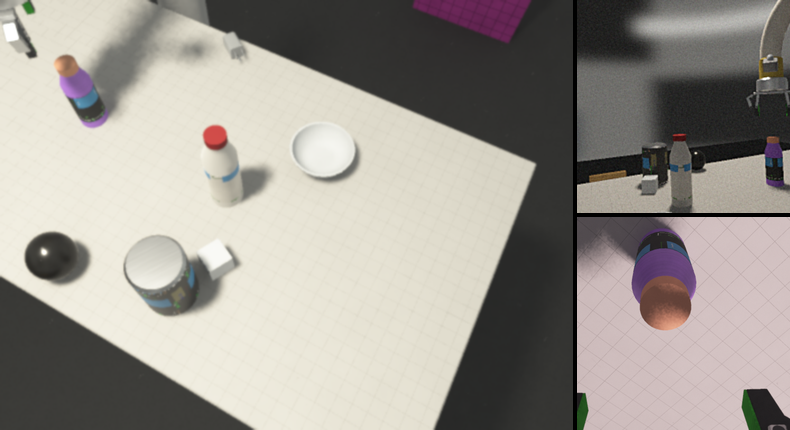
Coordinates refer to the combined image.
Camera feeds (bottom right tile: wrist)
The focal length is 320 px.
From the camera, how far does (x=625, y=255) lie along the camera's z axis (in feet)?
0.96

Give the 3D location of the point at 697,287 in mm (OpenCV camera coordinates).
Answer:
(13, -35, 312)

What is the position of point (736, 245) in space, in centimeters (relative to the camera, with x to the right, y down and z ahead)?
(4.8, -7.2, 29.6)

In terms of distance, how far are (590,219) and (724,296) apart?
146 millimetres

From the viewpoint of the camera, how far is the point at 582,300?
0.31 metres

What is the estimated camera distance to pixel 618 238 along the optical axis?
0.931 feet

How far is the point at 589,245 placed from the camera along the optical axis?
0.933ft

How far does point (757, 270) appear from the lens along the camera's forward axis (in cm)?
30.9

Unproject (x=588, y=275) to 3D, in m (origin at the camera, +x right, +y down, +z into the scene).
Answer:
(-0.091, -0.046, 0.297)

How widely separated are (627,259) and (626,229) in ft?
0.09

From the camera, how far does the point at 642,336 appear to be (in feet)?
1.09

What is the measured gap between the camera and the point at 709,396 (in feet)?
1.23

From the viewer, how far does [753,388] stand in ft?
1.23

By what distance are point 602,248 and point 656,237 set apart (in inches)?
2.47

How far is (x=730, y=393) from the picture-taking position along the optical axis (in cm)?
37.6
